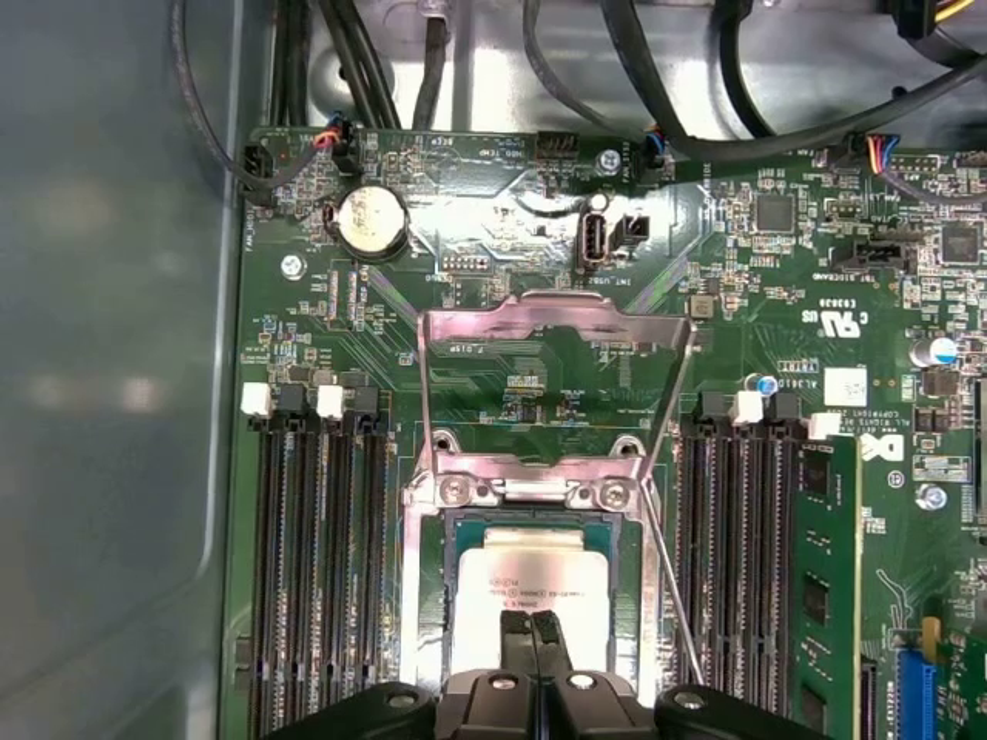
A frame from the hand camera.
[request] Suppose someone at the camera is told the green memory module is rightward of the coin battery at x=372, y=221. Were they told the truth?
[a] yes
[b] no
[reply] [a]
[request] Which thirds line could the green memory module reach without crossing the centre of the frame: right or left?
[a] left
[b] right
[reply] [b]
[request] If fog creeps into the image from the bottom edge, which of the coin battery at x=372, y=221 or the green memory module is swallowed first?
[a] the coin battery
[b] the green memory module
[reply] [b]
